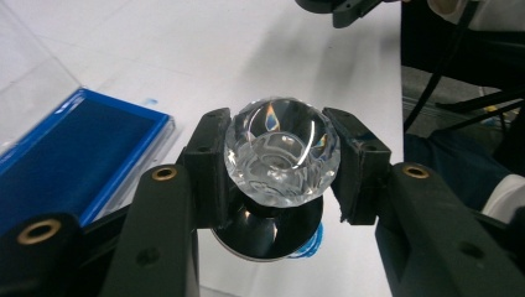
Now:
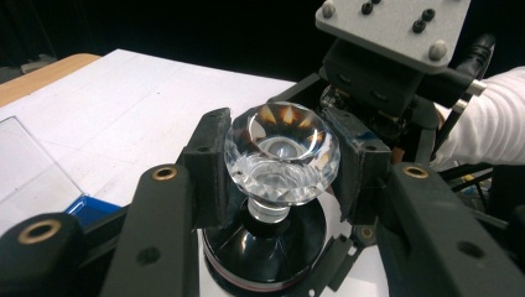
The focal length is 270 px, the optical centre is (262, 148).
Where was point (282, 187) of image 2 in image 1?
moved
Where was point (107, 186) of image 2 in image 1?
[108, 82]
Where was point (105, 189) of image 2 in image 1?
[107, 86]
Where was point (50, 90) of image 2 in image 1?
out of view
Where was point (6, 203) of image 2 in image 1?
[4, 95]
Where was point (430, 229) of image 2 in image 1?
on the gripper
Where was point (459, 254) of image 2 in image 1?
on the gripper
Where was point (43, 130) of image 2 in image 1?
[32, 23]
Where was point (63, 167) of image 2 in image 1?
[59, 62]
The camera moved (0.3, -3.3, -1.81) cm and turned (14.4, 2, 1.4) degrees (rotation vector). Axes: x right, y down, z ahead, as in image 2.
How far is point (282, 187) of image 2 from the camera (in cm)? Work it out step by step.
Same point in image 1: it moved, so can't triangulate
Depth ≈ 8.3 cm
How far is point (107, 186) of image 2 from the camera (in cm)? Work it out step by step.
Same point in image 1: (108, 82)
Lens distortion: small
Corrected for the turn = (108, 82) rotated by (-14.4, -2, -1.4) degrees = (99, 154)
Parallax in y = 154 - 186 = -32 px
Pixels from centre = 154 - 148 = 6 px
Depth = (focal length * move down - pixels from centre * move ahead) / parallax = (270 * (-3.3) - 6 * (-1.81)) / (-32) = (-891 - (-10.86)) / (-32) = -880.14 / (-32) = 27.5 cm
